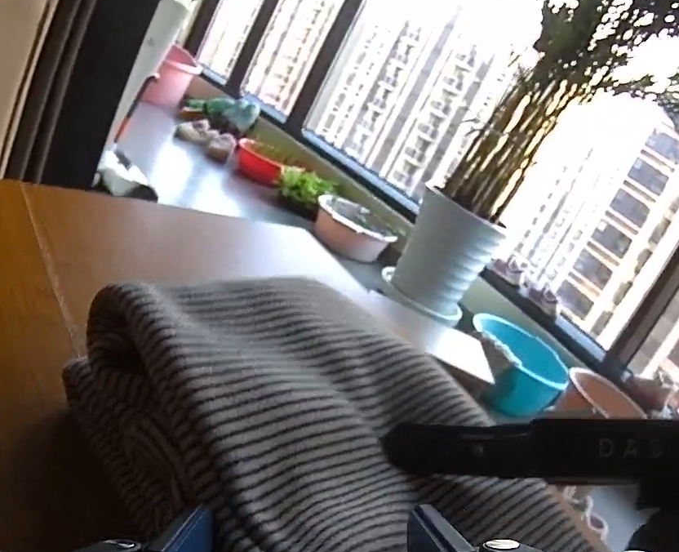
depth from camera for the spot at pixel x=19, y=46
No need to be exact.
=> 0.7 meters.
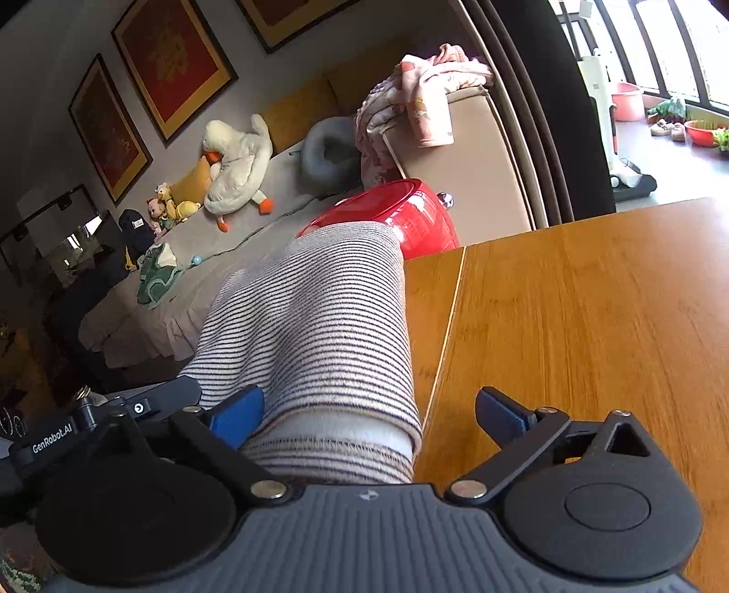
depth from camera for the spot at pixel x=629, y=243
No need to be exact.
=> 0.2 meters.
